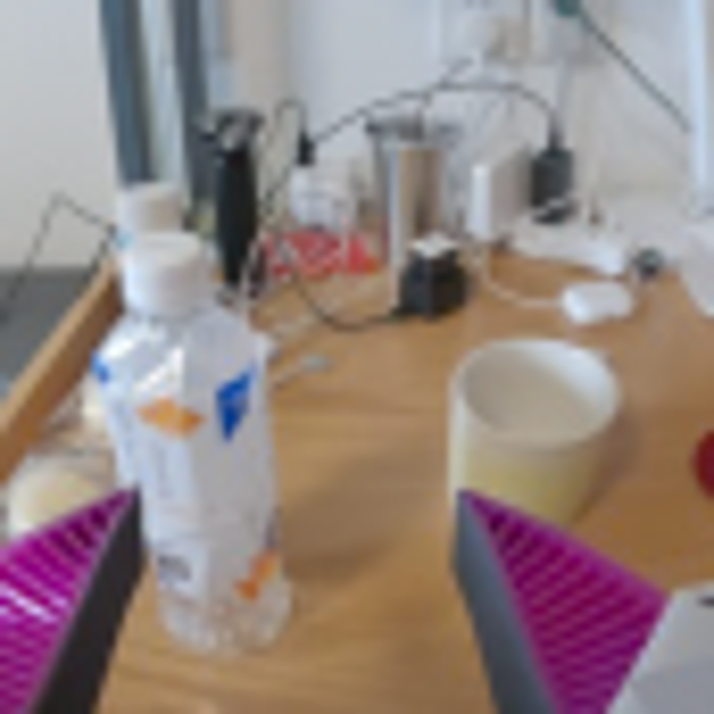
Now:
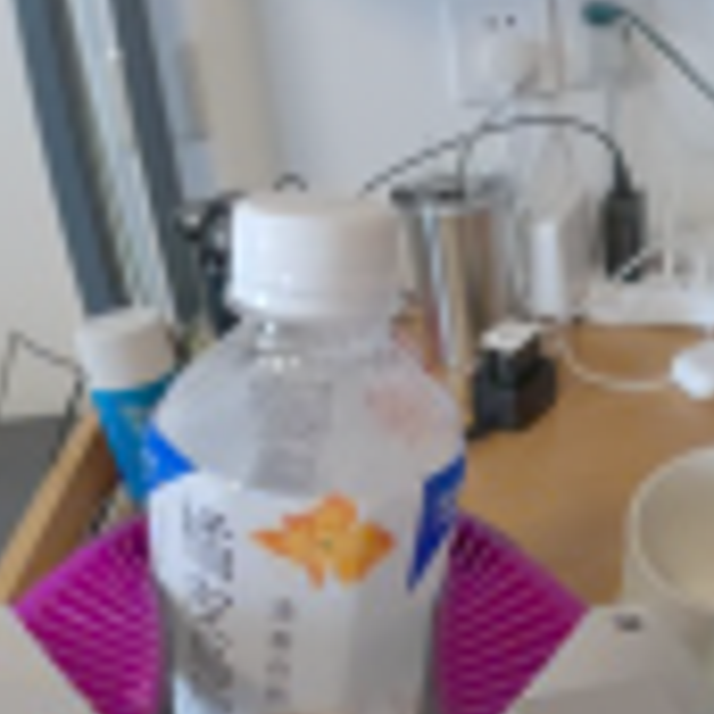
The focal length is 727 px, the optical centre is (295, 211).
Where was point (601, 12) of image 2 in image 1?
[566, 4]
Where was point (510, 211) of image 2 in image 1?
[454, 152]
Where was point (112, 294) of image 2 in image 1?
[143, 170]
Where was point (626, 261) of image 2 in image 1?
[544, 206]
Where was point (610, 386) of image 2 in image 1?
[513, 301]
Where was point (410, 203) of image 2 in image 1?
[377, 135]
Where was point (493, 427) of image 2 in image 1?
[412, 312]
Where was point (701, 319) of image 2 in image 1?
[603, 265]
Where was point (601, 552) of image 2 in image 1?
hidden
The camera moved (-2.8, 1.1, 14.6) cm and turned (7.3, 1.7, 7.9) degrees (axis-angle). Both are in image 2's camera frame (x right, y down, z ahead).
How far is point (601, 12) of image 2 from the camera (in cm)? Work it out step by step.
Same point in image 1: (566, 4)
Lens distortion: too large to triangulate
Estimated depth ≈ 52.2 cm
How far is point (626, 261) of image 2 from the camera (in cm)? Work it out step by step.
Same point in image 1: (544, 206)
Lens distortion: too large to triangulate
Estimated depth ≈ 48.3 cm
